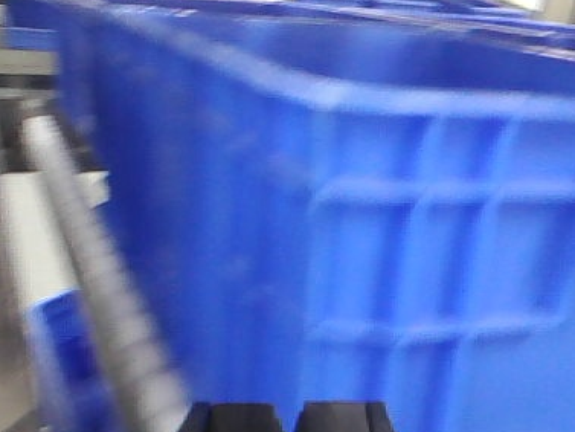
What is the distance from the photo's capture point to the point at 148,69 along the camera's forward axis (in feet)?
1.412

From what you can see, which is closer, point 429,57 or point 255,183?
point 255,183

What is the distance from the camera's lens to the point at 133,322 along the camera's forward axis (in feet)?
1.482

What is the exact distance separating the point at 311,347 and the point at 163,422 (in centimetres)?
13.9

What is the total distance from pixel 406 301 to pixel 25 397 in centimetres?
16.2

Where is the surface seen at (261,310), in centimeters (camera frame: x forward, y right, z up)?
(27.9, -1.0, -3.5)

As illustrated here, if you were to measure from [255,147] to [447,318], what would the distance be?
9.0cm

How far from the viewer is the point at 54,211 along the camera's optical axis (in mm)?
652

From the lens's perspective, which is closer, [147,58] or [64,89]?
[147,58]

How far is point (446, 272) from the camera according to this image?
251 mm

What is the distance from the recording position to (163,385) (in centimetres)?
38.5

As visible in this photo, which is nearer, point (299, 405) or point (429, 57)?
point (299, 405)

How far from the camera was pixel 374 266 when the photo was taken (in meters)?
0.243

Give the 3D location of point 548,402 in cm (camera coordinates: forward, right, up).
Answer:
(29.0, 10.0, -7.2)

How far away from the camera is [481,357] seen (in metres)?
0.270

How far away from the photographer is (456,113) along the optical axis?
226mm

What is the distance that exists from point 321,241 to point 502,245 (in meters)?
0.064
